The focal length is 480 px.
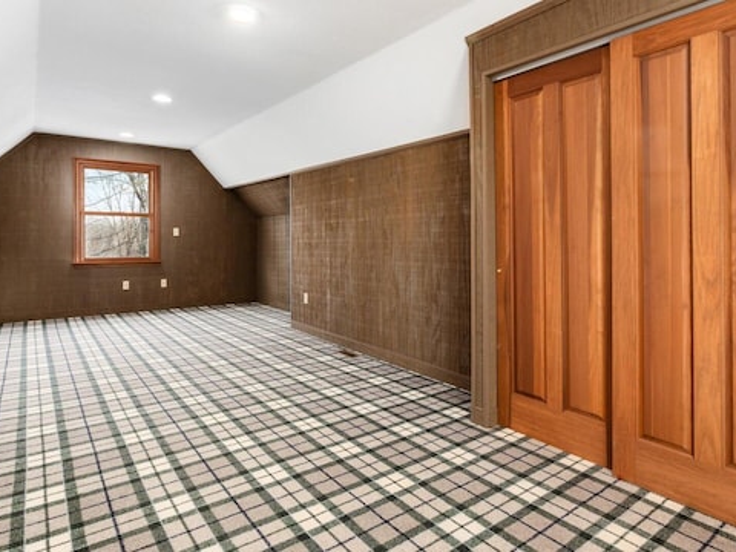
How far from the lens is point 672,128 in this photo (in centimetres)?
182

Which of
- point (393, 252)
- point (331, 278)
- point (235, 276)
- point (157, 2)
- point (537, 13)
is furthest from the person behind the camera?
point (235, 276)

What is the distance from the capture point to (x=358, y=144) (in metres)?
4.10

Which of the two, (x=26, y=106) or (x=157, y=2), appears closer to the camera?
(x=157, y=2)

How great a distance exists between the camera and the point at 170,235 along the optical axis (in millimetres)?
6873

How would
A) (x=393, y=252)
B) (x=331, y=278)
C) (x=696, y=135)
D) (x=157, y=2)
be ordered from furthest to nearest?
(x=331, y=278)
(x=393, y=252)
(x=157, y=2)
(x=696, y=135)

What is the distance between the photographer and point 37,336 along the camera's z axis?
5051 mm

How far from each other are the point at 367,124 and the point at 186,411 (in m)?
2.49

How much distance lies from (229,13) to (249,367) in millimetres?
2494

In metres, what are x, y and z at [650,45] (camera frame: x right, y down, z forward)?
(1.10, -0.89, 1.87)

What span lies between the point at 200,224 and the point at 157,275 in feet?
3.11

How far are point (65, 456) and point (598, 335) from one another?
8.27 feet

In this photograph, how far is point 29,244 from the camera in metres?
5.98

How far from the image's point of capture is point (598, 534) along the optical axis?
162cm

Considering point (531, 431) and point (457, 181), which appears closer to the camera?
point (531, 431)

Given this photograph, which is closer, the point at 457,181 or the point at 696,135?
the point at 696,135

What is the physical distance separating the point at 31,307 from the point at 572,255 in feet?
20.9

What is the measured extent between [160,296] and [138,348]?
99.4 inches

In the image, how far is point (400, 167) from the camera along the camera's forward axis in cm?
383

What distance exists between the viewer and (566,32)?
2118 millimetres

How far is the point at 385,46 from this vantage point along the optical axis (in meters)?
3.26

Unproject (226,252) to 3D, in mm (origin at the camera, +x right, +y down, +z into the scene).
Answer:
(-2159, -361, 7351)

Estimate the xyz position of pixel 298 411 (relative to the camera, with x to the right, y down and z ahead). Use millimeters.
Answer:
(-411, 802, 2847)
